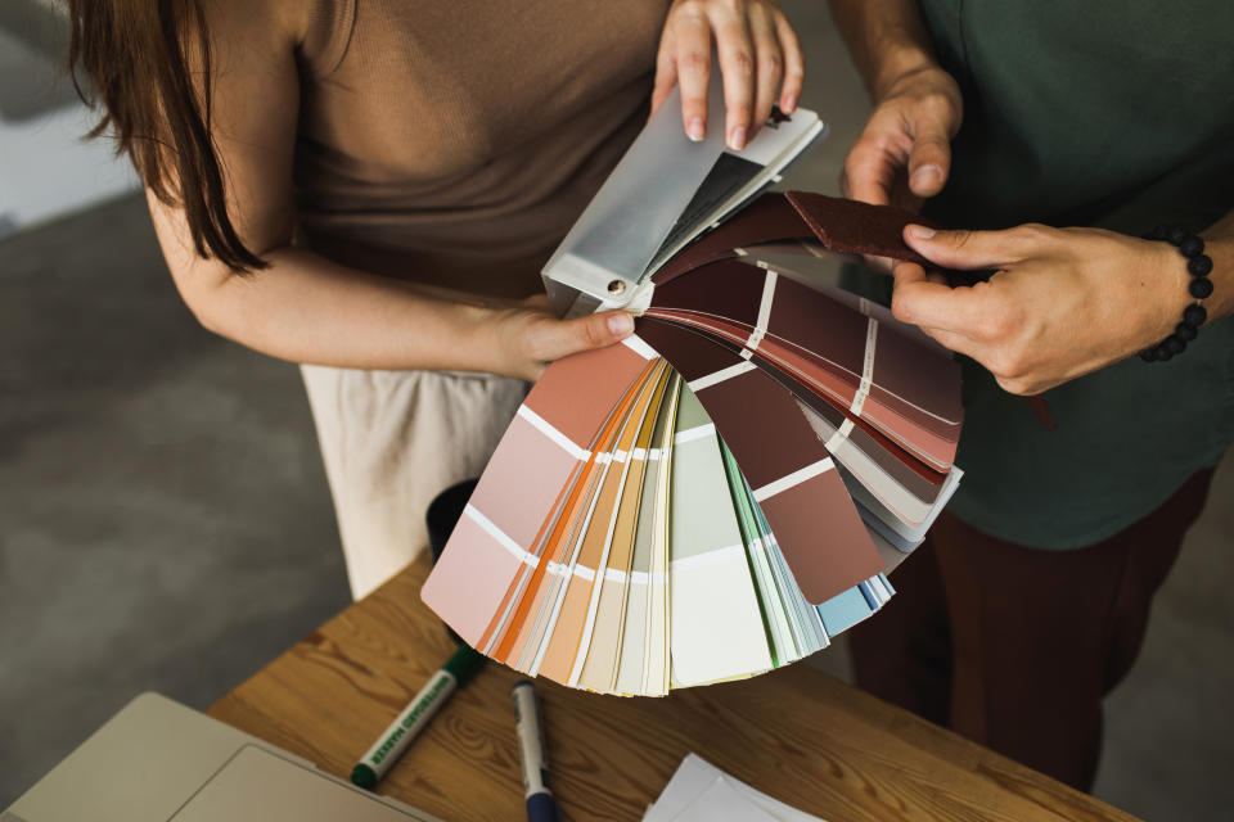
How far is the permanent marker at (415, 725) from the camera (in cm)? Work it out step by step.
Edges: (475, 651), (357, 786)
Actual size parallel to the image plane ≈ 15.4 cm
Apparent size = √((475 - 357)² + (786 - 651)²) = 179 px
Focal length ≈ 930 px
Depth = focal length × actual size / apparent size = 930 × 15.4 / 179 = 80.0 cm
